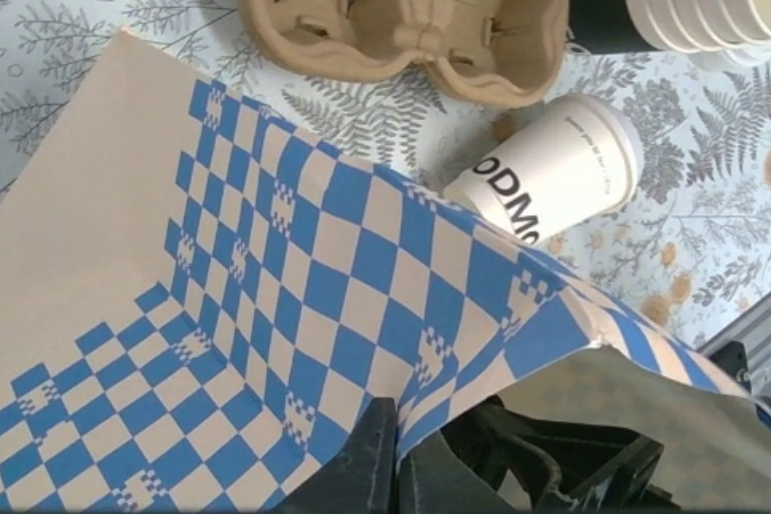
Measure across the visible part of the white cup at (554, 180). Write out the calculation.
Physical size: about 7.4 cm
Edges: (516, 132), (585, 218)
Size in pixels = sqrt((585 - 516)^2 + (218 - 132)^2) = 110 px
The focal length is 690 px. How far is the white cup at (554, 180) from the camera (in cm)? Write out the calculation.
Depth = focal length * physical size / size in pixels = 690 * 7.4 / 110 = 46.4 cm
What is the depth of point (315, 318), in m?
0.190
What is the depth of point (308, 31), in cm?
40.6
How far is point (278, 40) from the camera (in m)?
0.355
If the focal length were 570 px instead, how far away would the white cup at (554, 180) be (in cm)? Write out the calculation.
Depth = focal length * physical size / size in pixels = 570 * 7.4 / 110 = 38.3 cm
